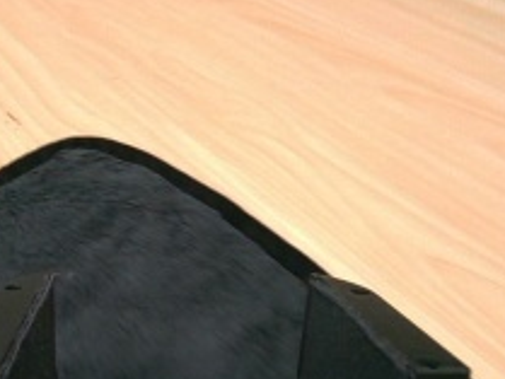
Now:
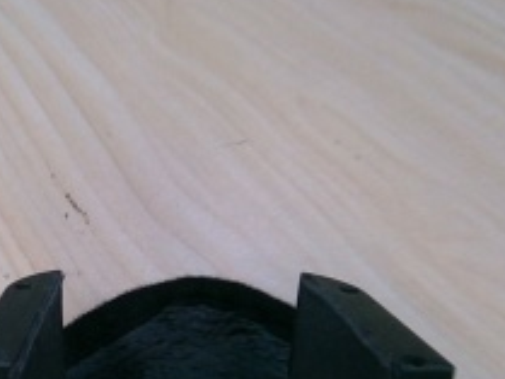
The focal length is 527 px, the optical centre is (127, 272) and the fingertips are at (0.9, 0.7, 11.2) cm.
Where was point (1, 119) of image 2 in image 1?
out of view
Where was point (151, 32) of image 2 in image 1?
[62, 27]
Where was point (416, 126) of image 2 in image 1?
[220, 61]
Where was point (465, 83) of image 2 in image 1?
[254, 37]
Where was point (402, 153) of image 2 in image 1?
[210, 75]
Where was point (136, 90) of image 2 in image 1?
[51, 58]
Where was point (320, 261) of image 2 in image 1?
[162, 138]
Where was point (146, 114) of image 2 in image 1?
[57, 69]
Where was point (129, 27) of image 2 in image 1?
[48, 25]
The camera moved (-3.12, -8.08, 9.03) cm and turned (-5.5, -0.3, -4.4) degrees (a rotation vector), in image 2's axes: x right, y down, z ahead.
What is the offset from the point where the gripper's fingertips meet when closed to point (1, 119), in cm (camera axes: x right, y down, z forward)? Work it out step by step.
In image 1: out of view, so can't triangulate
Estimated depth ≈ 16.7 cm
Right of the camera = (x - centre x) * depth / focal length = (1 - 127) * 16.7 / 527 = -4.0 cm
Down from the camera = (y - centre y) * depth / focal length = (119 - 272) * 16.7 / 527 = -4.8 cm
Offset = (right, down, depth) - fingertips = (-4.0, -4.8, 16.7) - (0.9, 0.7, 11.2) = (-4.9, -5.5, 5.5) cm
Would the fingertips close on that exact spot? no
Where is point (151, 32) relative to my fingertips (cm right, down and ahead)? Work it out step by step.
In image 1: (62, 27)
Lens distortion: small
Corrected for the turn = (62, 27) rotated by (5.5, 0.3, 4.4) degrees = (83, -42)
Parallax in y = -42 - 32 = -74 px
Pixels from centre = -42 - 272 = -314 px
Depth = (focal length * move down - pixels from centre * move ahead) / parallax = (527 * (-8.08) - (-314) * 9.03) / (-74) = (-4258.16 - (-2835.42)) / (-74) = -1422.74 / (-74) = 19.2 cm
Right of the camera = (x - centre x) * depth / focal length = (151 - 127) * 19.2 / 527 = 0.9 cm
Down from the camera = (y - centre y) * depth / focal length = (32 - 272) * 19.2 / 527 = -8.7 cm
Offset = (right, down, depth) - fingertips = (0.9, -8.7, 19.2) - (0.9, 0.7, 11.2) = (0.0, -9.4, 8.0) cm
Would the fingertips close on that exact spot? no
